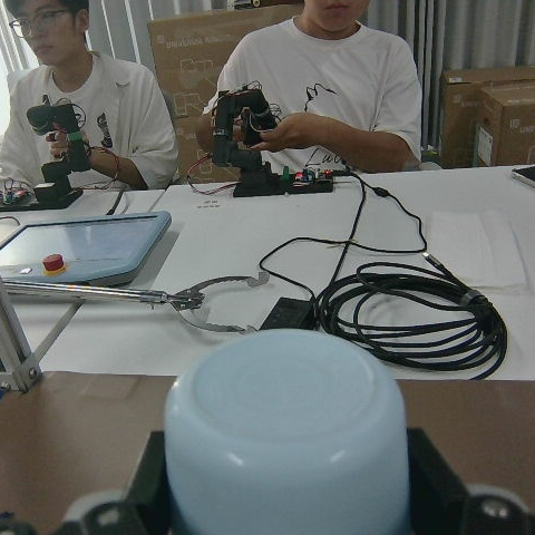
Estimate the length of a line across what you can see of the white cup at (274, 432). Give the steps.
True size: about 5.5 cm
Edge pixels: (165, 432), (405, 432)
Apparent size = 405 - 165 = 240 px
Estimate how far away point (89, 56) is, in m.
1.451
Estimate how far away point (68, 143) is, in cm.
108.1
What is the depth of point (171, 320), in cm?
69.2
